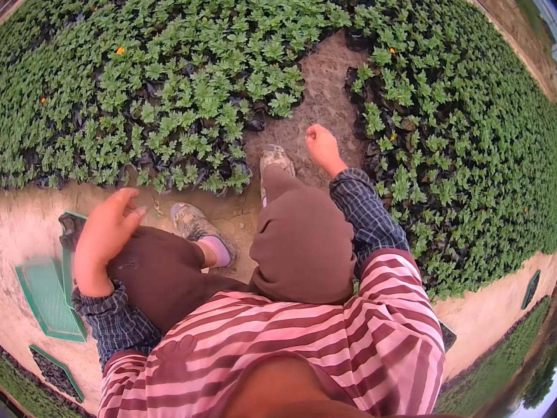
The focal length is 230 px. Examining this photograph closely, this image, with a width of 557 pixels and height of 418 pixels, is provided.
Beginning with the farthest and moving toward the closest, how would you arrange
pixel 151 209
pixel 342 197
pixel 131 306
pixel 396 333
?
pixel 151 209 > pixel 342 197 > pixel 131 306 > pixel 396 333

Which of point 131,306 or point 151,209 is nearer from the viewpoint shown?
point 131,306

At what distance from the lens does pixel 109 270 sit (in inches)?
10.52

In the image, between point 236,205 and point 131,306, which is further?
point 236,205

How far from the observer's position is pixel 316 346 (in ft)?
0.72

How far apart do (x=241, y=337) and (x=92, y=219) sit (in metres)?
0.26

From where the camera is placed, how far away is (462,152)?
70.7 cm

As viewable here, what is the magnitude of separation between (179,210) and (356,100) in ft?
2.21

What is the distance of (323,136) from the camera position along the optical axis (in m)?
0.52

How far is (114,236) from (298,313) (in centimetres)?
27.3

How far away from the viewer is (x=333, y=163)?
492 millimetres

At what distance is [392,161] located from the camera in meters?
0.69

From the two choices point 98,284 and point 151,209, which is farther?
point 151,209

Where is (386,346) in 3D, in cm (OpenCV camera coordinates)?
(10.7, 13.4, 17.5)

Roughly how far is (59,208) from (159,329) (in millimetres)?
753

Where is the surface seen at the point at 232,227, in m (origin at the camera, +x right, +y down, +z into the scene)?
(-0.144, 0.058, 0.705)

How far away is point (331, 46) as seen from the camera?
68.6 cm

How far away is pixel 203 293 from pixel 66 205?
0.73 meters

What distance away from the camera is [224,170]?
0.63 metres

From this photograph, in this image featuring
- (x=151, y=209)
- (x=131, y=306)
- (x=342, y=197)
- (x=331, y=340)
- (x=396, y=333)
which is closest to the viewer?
(x=396, y=333)

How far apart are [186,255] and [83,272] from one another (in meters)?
0.25

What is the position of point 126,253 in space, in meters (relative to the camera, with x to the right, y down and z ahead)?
(-0.238, 0.071, 0.297)

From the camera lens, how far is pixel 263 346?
0.733ft
